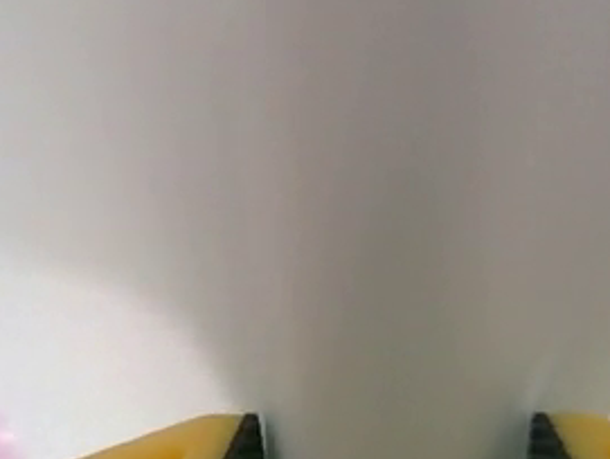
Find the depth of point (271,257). About 103 mm from the camera.
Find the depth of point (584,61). About 85 mm from the camera.
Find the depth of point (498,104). About 89 mm from the camera.
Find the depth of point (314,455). About 111 mm from the camera.
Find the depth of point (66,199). About 109 mm from the camera.
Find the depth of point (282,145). About 97 mm from the camera.
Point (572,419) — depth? Roughly 87 mm.
